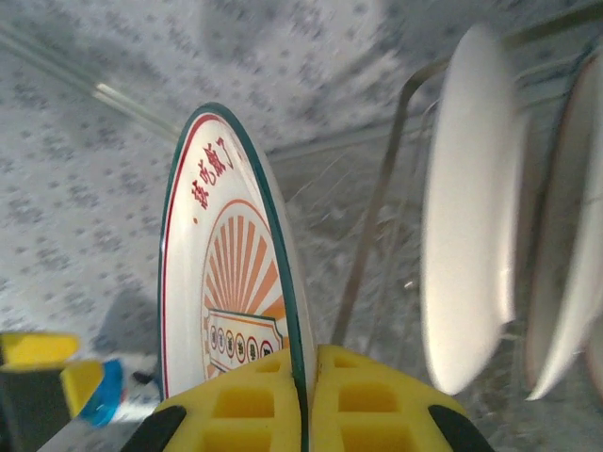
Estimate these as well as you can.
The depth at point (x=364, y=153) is 48.6 cm.
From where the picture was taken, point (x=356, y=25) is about 36.4 cm away.
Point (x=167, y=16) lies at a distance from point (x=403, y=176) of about 33.7 cm.
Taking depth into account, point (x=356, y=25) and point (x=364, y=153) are 16.2 cm apart.
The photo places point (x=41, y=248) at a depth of 59.8 cm.
